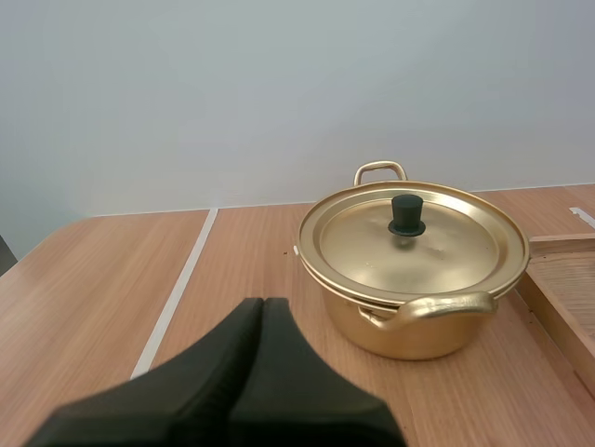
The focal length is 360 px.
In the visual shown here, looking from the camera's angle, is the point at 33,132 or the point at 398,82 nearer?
the point at 398,82

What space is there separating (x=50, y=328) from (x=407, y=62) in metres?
0.45

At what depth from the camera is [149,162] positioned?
47.5 cm

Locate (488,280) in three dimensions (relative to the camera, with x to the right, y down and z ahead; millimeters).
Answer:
(116, 37, 227)

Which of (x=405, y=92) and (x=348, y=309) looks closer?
(x=348, y=309)

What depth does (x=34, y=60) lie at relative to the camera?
1.349 ft

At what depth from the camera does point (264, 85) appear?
42.1cm

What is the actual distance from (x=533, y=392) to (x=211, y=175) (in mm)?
408

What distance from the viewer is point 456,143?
451mm

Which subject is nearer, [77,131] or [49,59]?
[49,59]

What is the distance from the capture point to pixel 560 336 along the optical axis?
0.26 m

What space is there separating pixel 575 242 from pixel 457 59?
0.23 meters

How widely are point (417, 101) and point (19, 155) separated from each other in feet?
1.69

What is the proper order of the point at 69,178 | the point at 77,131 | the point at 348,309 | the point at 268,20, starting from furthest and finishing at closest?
the point at 69,178 > the point at 77,131 > the point at 268,20 > the point at 348,309

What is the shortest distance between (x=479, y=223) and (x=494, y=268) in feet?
0.20

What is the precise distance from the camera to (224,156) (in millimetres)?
468

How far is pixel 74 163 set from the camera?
1.565 feet

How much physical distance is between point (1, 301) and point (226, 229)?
9.46 inches

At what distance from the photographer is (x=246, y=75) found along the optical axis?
416mm

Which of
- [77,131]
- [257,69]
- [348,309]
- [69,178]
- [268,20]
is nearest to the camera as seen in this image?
[348,309]

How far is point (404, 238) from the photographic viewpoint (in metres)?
0.27

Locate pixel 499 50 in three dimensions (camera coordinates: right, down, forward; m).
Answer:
(0.216, -0.190, 0.396)

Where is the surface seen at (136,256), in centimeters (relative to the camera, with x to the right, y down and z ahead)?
(-19.4, 3.9, 41.7)
